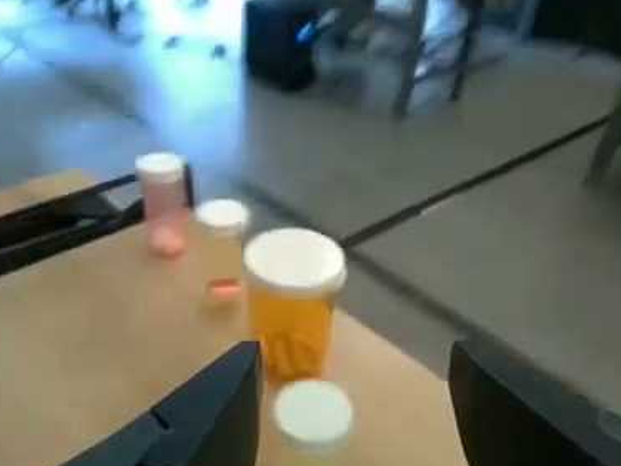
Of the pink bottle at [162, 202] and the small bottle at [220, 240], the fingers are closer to the small bottle.
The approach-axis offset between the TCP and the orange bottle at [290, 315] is one hundred sixteen millimetres.
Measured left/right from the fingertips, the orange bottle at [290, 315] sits twenty-three millimetres left.
